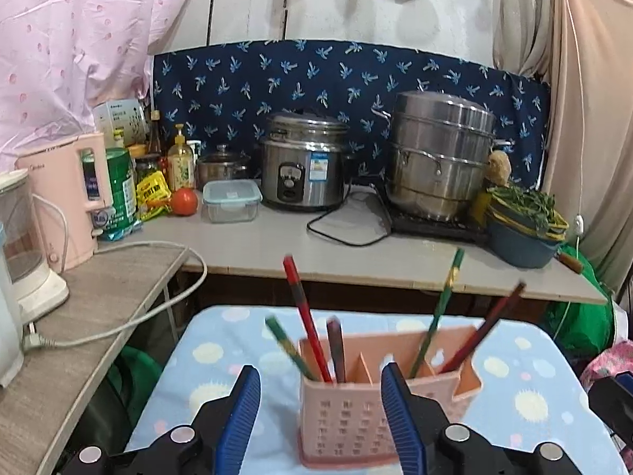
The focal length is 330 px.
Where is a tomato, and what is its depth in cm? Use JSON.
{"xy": [184, 201], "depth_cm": 79.0}
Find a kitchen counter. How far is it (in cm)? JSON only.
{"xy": [265, 249], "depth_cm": 67.5}
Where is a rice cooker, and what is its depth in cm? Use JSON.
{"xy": [302, 161], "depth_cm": 78.9}
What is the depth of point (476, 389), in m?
0.29
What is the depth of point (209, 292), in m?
0.70
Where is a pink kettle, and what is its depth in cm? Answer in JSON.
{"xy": [71, 196], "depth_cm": 46.2}
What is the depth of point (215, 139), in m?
1.06
